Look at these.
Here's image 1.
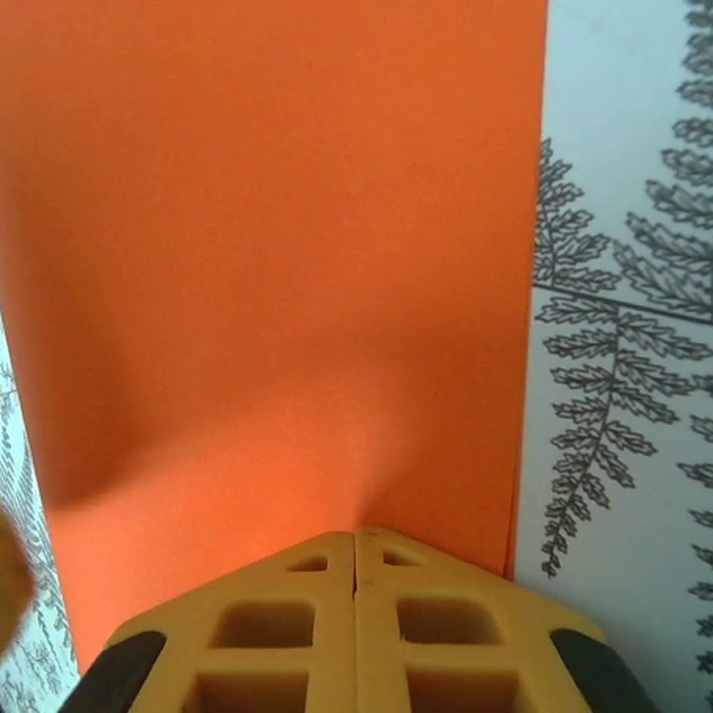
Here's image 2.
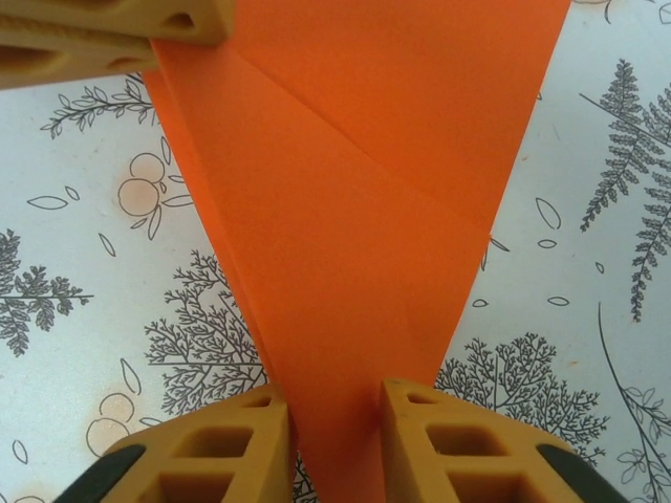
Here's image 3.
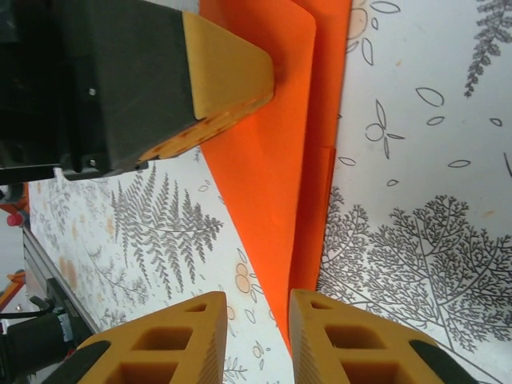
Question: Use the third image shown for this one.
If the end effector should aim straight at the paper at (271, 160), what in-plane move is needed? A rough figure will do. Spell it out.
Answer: right by one centimetre, then up by two centimetres

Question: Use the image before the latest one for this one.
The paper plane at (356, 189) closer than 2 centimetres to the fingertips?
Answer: nope

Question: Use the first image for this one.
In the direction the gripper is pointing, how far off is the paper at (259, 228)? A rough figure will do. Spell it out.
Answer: two centimetres

